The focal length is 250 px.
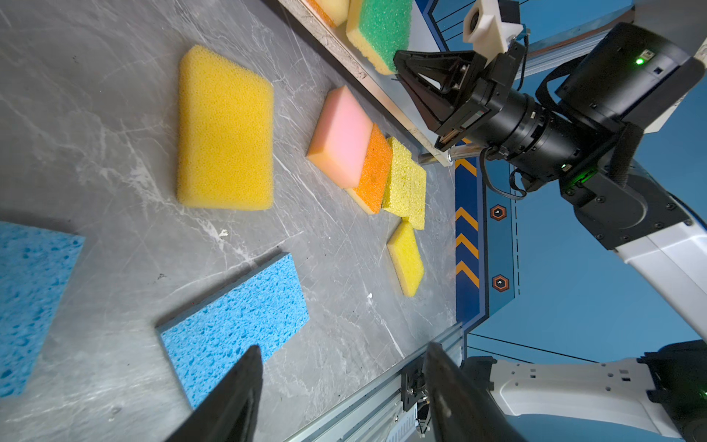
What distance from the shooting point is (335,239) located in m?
0.330

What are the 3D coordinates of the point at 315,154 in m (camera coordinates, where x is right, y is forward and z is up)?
(-0.034, 0.286, 0.067)

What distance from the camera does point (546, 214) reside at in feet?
2.245

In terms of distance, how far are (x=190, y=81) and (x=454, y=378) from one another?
0.739 feet

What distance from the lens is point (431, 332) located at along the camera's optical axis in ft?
1.916

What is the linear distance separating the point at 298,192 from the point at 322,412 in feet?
0.824

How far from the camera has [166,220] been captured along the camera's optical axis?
0.186 metres

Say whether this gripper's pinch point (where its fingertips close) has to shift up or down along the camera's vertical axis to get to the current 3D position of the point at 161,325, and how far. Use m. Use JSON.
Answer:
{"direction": "down", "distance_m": 0.023}

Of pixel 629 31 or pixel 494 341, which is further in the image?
pixel 494 341

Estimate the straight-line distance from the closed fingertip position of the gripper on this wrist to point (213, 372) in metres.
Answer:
0.156

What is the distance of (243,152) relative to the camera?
0.207 meters

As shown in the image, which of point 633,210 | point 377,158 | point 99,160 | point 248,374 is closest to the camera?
point 248,374

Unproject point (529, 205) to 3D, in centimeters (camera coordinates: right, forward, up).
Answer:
(53.3, 71.0, 3.1)

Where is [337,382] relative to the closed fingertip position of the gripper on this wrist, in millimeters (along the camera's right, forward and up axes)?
(-8, 230, -152)

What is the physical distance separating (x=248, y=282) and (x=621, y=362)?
19.08 inches

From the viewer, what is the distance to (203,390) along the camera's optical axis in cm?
18.9

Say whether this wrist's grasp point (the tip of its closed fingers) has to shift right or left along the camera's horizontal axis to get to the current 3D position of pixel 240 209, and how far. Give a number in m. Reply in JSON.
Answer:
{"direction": "left", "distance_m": 0.087}

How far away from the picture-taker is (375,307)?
0.399 metres

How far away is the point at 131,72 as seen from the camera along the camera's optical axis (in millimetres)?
173

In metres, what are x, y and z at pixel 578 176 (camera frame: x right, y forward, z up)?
(0.220, 0.232, 0.035)

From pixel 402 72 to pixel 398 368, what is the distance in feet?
1.465

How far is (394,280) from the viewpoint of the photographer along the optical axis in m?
0.450

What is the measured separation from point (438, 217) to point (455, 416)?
0.616 m

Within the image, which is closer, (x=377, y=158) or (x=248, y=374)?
(x=248, y=374)

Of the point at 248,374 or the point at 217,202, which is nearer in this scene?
the point at 248,374

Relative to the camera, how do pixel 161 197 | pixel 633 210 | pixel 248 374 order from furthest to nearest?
pixel 633 210 → pixel 161 197 → pixel 248 374
